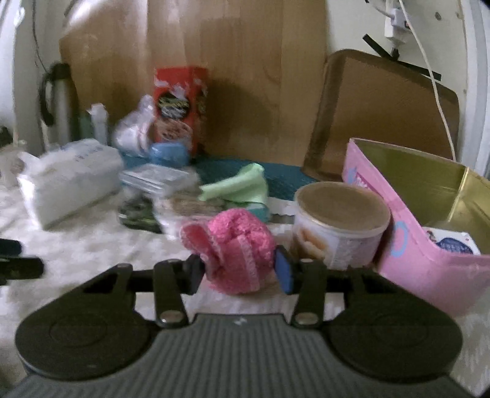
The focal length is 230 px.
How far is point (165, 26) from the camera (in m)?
0.394
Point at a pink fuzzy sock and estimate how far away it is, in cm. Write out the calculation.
Location: (235, 246)
Edges: (205, 262), (273, 239)
Size in pixels = √((273 − 205)² + (262 − 239)²) = 72 px
True size ≈ 4.2 cm
Distance from the camera = focal length × true size / size in pixels = 230 × 4.2 / 72 = 13.4 cm
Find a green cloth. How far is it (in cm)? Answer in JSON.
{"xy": [247, 187], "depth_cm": 26.4}
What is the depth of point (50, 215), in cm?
20.3
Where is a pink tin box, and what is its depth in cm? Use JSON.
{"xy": [426, 189], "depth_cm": 33.8}
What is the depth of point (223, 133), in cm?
49.2
